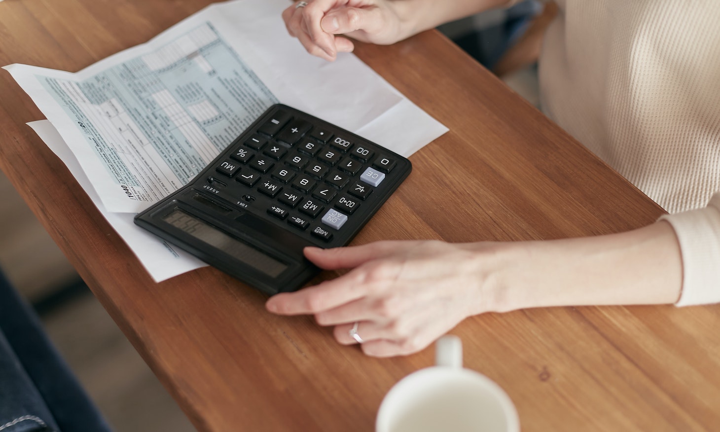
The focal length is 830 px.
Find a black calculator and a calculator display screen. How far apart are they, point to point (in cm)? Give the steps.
Black calculator: at (279, 198), depth ≈ 85.0 cm
Calculator display screen: at (225, 242), depth ≈ 81.6 cm
Gap across the image ≈ 6.7 cm
Depth gap = 85.0 - 81.6 = 3.4 cm
Distance = √(gap across the image² + depth gap²) = √(6.7² + 3.4²) = 7.5 cm
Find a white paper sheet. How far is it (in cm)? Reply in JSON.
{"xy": [123, 222], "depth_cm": 83.7}
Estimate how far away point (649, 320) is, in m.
0.799
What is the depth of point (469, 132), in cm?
95.5
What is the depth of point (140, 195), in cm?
86.7
